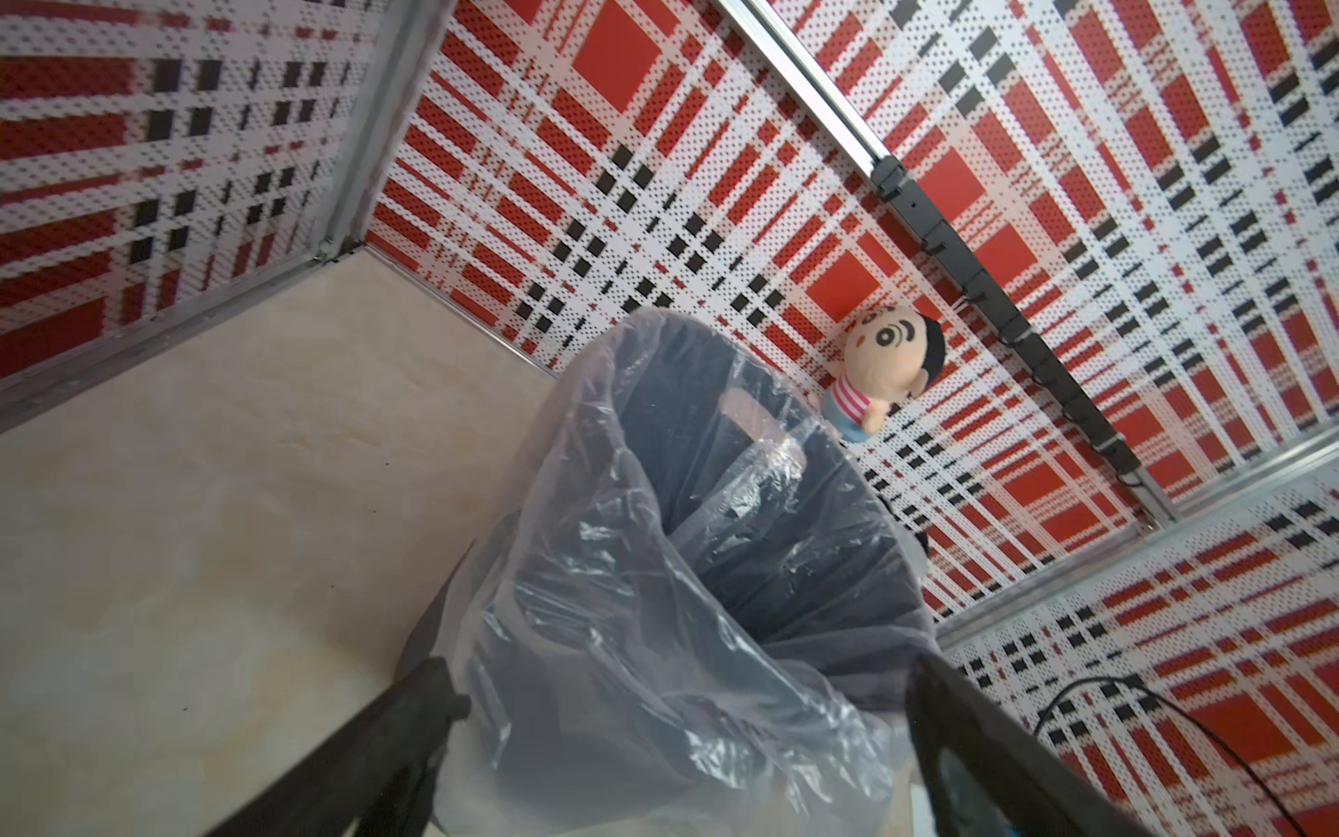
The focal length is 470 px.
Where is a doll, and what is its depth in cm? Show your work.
Location: (895, 344)
Edge pixels: (847, 336), (907, 396)
Size in the image = √((907 − 847)² + (396 − 336)²) = 85 px
Real size ≈ 9.9 cm
Depth = focal length × real size / size in the image = 470 × 9.9 / 85 = 54.7 cm
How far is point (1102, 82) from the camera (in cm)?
47.6
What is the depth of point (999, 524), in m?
0.835
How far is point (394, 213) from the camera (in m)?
0.589
